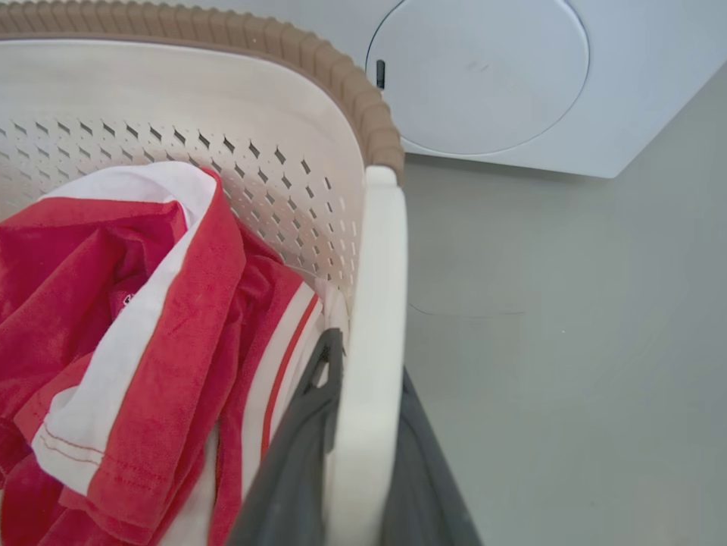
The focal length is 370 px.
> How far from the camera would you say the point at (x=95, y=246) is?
about 6 inches
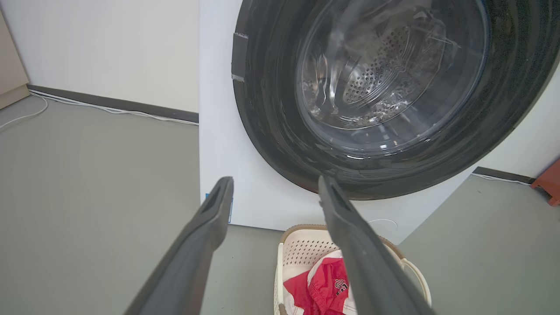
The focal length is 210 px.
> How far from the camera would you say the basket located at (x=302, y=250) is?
about 23 inches
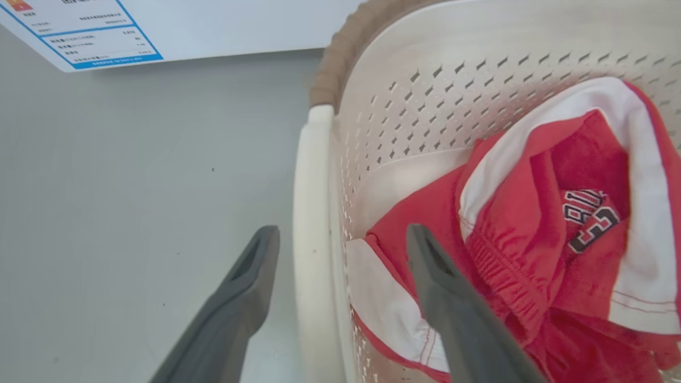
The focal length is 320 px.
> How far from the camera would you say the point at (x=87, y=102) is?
about 11 inches
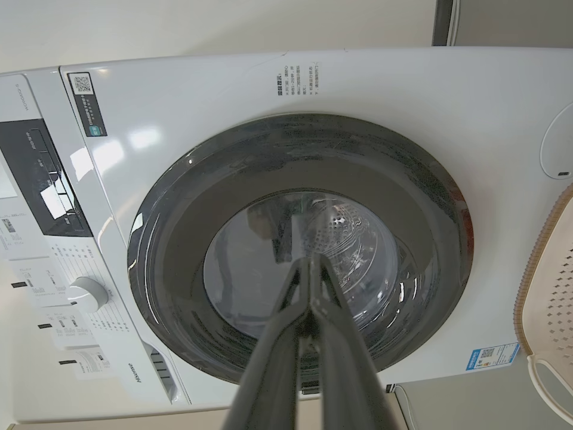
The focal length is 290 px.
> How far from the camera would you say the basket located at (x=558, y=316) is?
about 16 inches
